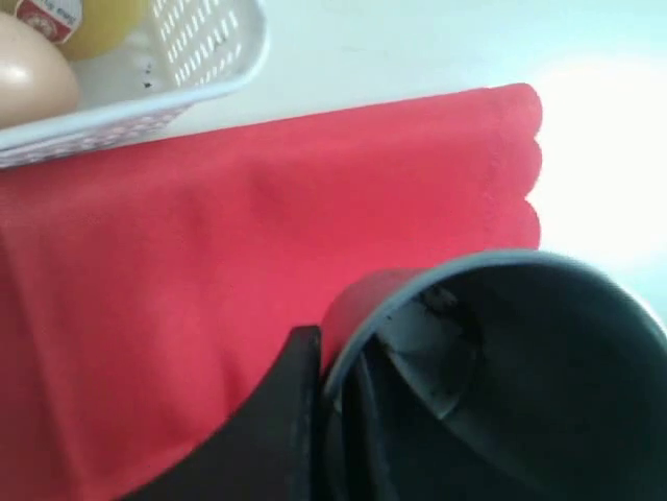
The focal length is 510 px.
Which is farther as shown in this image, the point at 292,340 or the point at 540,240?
the point at 540,240

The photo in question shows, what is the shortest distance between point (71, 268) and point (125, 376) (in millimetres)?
48

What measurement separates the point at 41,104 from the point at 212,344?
11.9 cm

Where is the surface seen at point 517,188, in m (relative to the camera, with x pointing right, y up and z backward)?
(0.108, 0.022, -0.300)

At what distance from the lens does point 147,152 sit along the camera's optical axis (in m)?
0.207

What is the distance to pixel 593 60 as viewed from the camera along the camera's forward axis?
334mm

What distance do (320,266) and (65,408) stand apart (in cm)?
11.8

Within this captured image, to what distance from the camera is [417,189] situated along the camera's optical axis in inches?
10.57

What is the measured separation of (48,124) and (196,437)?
14.8 cm

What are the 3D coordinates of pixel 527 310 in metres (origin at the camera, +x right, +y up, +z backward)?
(0.053, -0.023, -0.139)

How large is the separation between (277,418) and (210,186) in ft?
0.511

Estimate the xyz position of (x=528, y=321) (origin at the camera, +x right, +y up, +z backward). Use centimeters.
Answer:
(5.4, -2.6, -14.1)

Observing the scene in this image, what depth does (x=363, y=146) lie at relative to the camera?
0.831ft

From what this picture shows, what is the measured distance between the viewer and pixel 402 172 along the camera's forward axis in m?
0.265

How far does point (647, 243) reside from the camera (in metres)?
0.353

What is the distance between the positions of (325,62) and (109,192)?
0.388ft

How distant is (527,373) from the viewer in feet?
0.475

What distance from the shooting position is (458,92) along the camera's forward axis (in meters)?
0.285

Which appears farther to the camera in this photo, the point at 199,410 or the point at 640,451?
the point at 199,410

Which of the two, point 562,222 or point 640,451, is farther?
point 562,222

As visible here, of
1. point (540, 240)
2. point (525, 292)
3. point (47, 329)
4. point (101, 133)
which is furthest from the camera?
point (540, 240)

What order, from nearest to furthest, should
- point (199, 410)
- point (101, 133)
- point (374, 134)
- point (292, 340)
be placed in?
point (292, 340), point (101, 133), point (199, 410), point (374, 134)

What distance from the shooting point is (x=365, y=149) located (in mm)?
254
